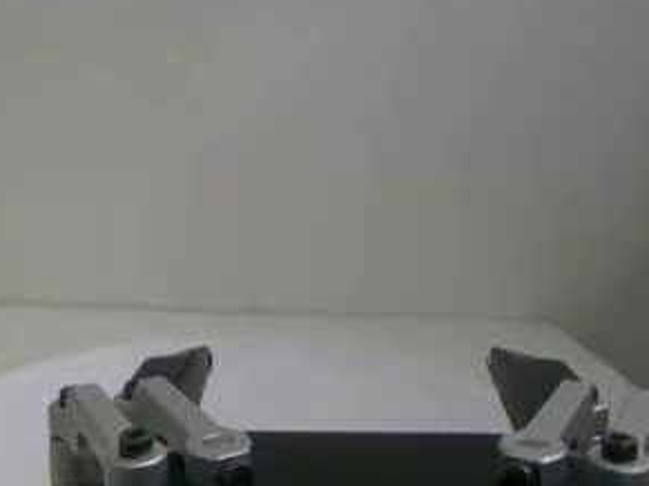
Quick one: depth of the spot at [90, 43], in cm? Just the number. 59.5
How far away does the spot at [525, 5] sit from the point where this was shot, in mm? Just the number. 624
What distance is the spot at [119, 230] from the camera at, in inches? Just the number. 24.7
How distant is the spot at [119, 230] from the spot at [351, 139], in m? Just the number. 0.215
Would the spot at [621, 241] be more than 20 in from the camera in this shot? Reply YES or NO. YES
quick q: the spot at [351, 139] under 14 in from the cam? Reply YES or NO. NO
